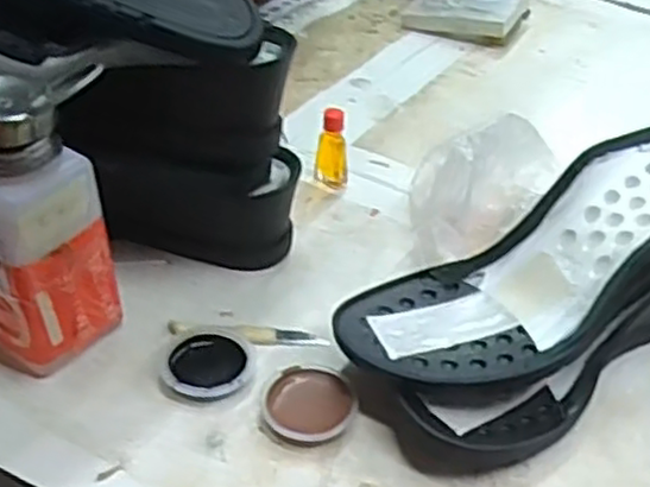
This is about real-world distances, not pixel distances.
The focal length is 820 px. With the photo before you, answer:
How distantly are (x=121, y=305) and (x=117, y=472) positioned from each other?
10.4cm

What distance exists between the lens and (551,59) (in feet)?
2.35

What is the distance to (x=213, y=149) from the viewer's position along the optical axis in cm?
43.0

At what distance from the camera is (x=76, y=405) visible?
395mm

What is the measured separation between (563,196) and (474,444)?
0.14 metres

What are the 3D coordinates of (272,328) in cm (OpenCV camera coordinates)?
(-2.8, 4.5, 44.1)

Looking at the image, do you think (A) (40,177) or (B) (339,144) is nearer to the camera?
(A) (40,177)

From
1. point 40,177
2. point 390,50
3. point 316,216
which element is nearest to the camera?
point 40,177

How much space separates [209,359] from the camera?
41.1cm

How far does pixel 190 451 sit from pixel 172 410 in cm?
2.7

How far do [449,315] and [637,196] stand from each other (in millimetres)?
112

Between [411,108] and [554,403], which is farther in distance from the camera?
[411,108]

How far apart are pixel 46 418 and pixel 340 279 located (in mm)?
176

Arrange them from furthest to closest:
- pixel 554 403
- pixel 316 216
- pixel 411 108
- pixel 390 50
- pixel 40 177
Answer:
pixel 390 50 > pixel 411 108 > pixel 316 216 > pixel 554 403 > pixel 40 177

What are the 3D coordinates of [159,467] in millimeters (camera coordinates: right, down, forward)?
(-73, 99, 366)

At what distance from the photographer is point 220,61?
0.39 metres

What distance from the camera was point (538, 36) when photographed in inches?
29.68

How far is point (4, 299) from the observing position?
387 mm

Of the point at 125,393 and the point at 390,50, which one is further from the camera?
the point at 390,50

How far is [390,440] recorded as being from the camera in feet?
1.25

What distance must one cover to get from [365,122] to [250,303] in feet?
0.69

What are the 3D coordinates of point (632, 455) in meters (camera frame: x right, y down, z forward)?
(0.146, 0.101, 0.384)

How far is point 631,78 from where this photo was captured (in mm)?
691
